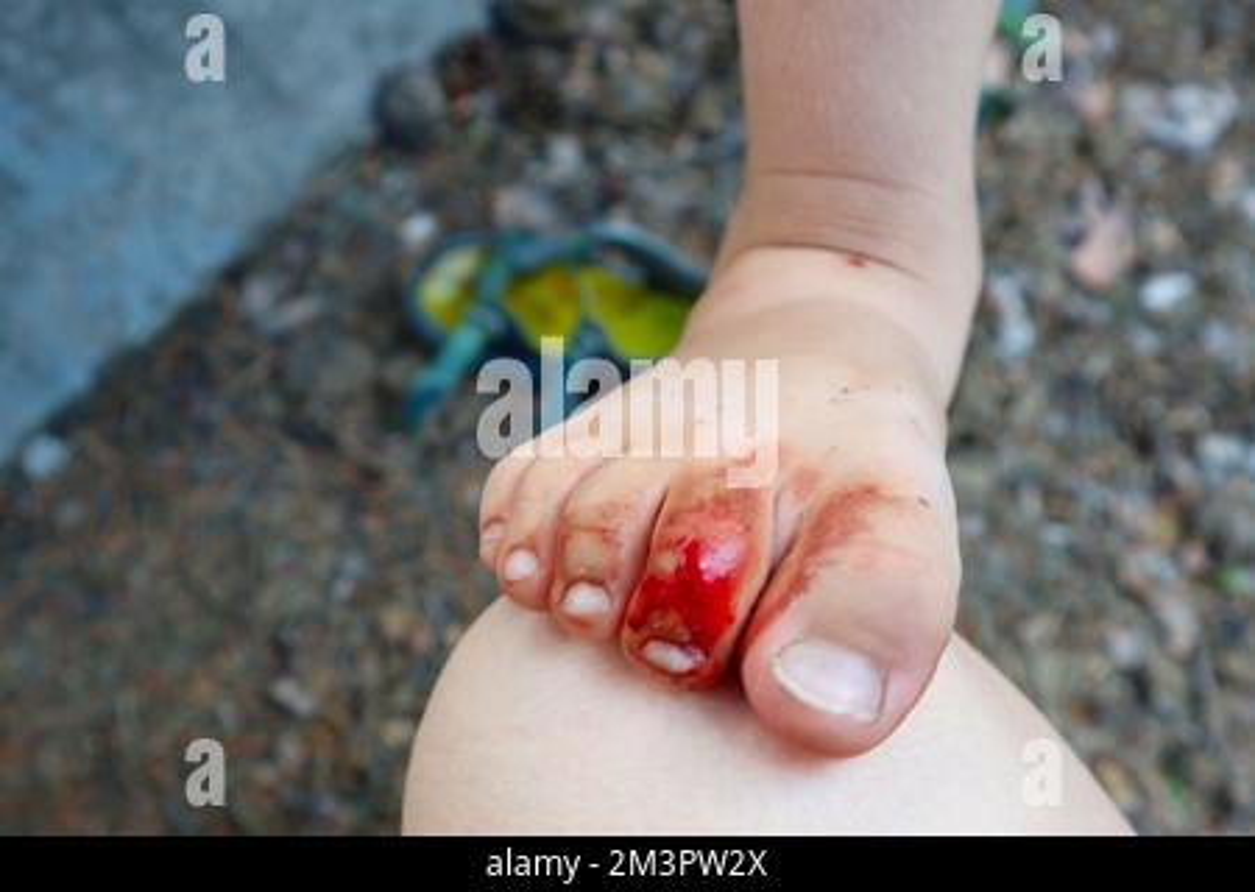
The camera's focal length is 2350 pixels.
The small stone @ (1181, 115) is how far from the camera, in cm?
Around 82.1 centimeters.
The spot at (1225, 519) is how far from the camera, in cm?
Around 71.1 centimeters.
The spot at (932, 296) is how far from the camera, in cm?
Around 57.3 centimeters.
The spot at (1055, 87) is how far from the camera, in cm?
Around 82.3 centimeters.
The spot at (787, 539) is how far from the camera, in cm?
Around 47.2 centimeters.
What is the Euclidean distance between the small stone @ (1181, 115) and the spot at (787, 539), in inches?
Around 16.0 inches.
